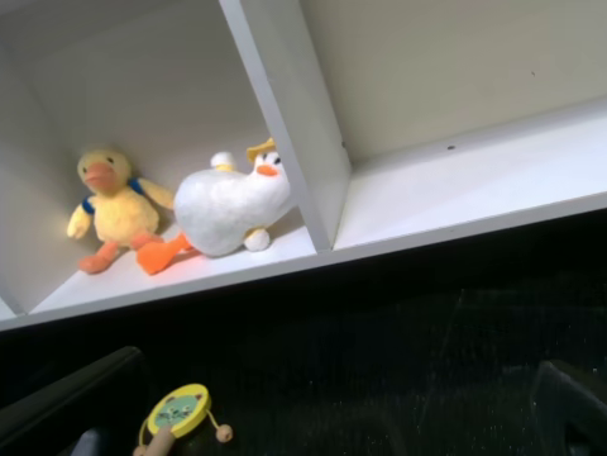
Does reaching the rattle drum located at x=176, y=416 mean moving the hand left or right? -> left
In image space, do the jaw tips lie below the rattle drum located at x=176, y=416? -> no
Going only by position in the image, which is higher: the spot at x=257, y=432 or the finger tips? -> the finger tips
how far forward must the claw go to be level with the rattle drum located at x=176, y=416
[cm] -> 11.1 centimetres
